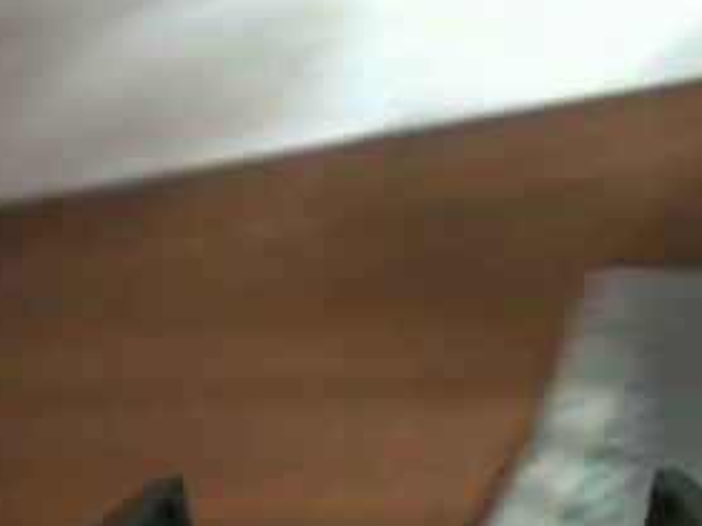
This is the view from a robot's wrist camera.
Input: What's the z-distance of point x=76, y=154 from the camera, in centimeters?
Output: 35.2
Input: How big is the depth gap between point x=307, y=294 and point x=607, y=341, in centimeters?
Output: 4.9
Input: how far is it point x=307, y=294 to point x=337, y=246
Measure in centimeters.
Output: 2.3
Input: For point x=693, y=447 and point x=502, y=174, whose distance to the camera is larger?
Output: point x=502, y=174
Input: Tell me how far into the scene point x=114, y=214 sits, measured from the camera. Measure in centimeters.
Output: 37.9
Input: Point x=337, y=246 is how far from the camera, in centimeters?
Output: 33.3
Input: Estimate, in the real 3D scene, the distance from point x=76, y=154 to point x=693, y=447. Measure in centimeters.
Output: 26.7
